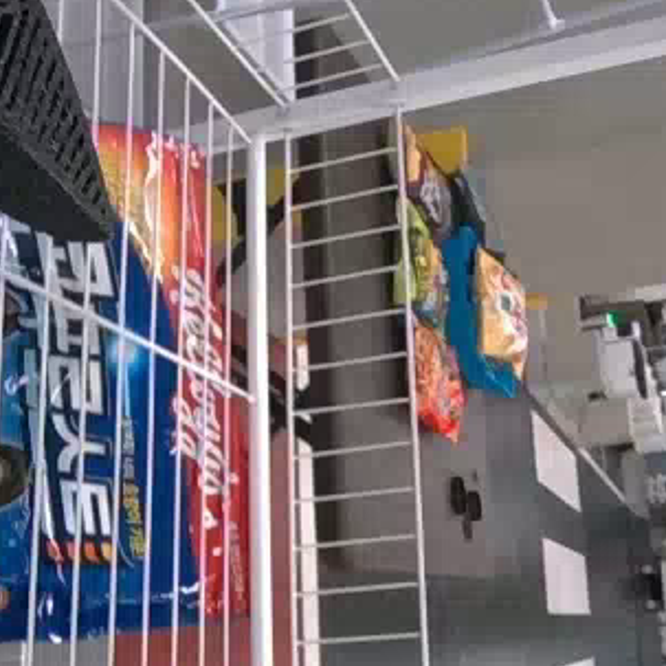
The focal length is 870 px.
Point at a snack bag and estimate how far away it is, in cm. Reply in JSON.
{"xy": [438, 374], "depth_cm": 136.0}
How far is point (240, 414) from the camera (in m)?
0.528
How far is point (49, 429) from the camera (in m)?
0.428
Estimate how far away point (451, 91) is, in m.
0.519
